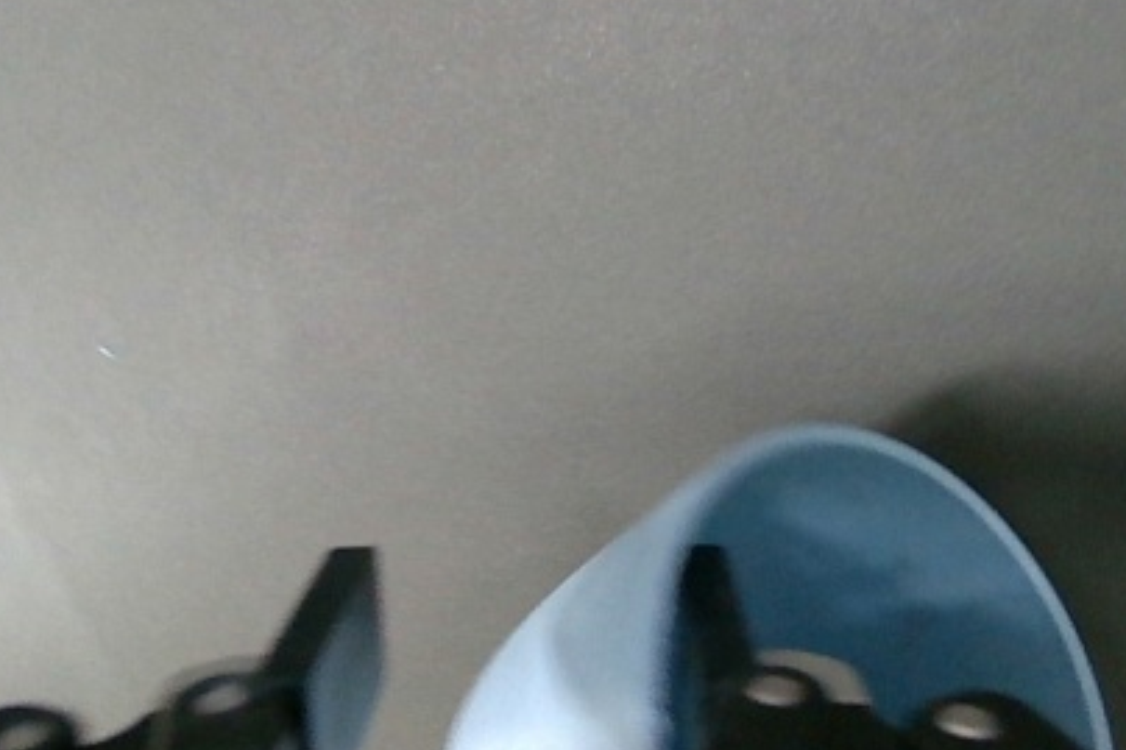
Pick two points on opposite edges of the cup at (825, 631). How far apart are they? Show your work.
Actual size ≈ 10.2 cm
Endpoints: (449, 732), (1044, 574)
Apparent size = √((1044 − 449)² + (732 − 574)²) = 616 px
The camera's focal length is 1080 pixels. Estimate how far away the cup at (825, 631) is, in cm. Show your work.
Depth = focal length × actual size ÷ apparent size = 1080 × 10.2 ÷ 616 = 17.9 cm
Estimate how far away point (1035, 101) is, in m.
0.152
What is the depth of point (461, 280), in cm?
23.6
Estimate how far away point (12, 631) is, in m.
0.498
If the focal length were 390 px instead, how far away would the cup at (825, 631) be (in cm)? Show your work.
Depth = focal length × actual size ÷ apparent size = 390 × 10.2 ÷ 616 = 6.5 cm
